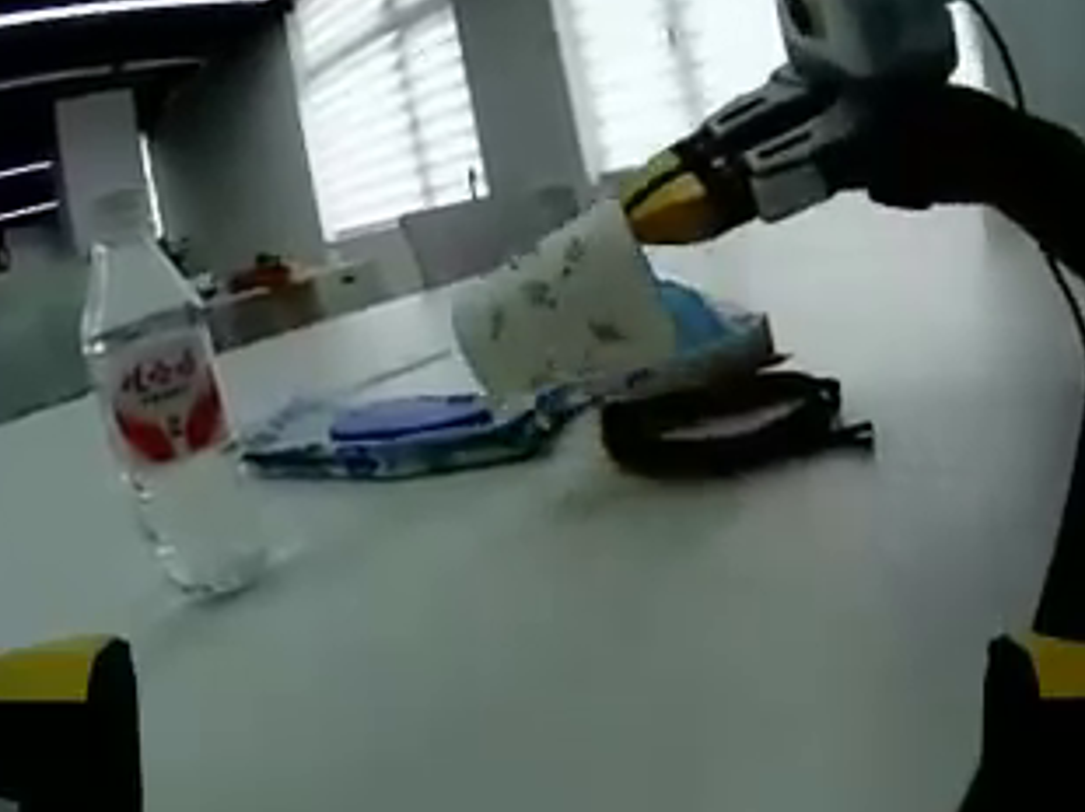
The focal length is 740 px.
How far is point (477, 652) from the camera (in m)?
0.220
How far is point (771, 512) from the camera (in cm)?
27.6
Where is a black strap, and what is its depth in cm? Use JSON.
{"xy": [726, 428], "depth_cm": 36.1}
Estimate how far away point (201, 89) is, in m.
5.887
